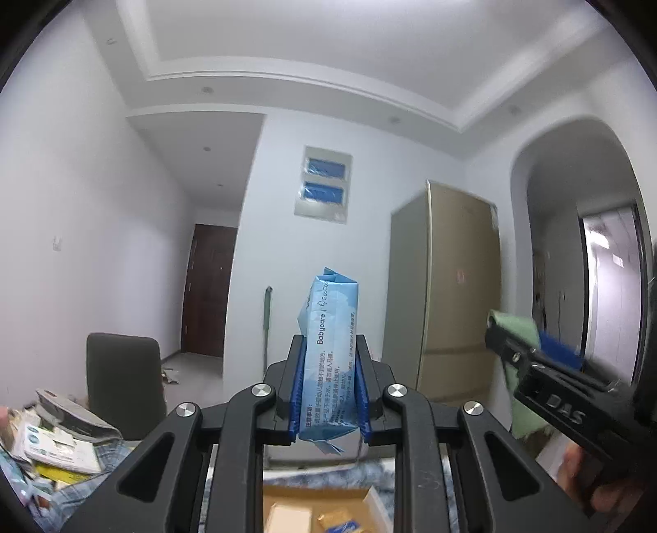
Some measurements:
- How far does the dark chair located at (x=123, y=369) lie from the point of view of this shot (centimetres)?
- 69.9 cm
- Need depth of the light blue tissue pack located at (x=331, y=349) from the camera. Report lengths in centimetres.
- 9.7 cm
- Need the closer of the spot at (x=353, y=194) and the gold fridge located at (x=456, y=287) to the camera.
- The gold fridge located at (x=456, y=287)
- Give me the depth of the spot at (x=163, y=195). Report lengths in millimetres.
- 2434 mm
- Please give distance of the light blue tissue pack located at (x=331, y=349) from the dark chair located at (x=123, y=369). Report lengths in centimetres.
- 106.2 cm
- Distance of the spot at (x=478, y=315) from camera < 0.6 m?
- No
